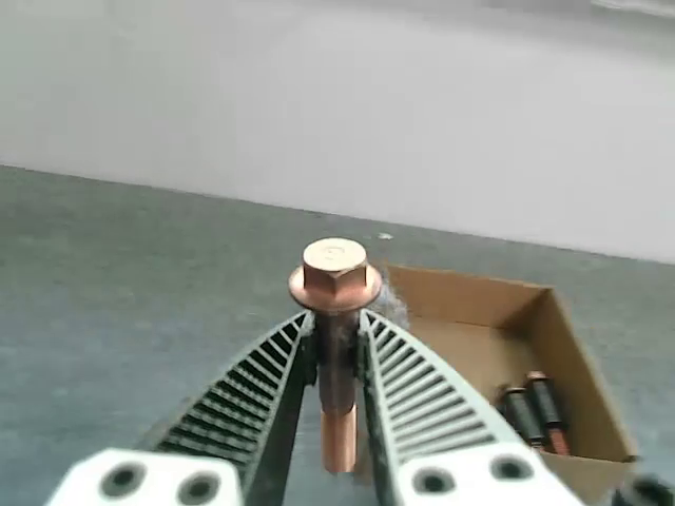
depth from camera for the surface at column 249, row 446
Answer: 8.7 centimeters
What distance separates the surface at column 277, row 350 from the camera?
Answer: 11.3 centimeters
how far is the surface at column 37, row 141 from the surface at column 659, row 65 in real life
Answer: 61.1 centimeters
Find the real distance, not the image one, between the surface at column 494, row 96 and the surface at column 277, row 350.
Answer: 40.8 centimeters
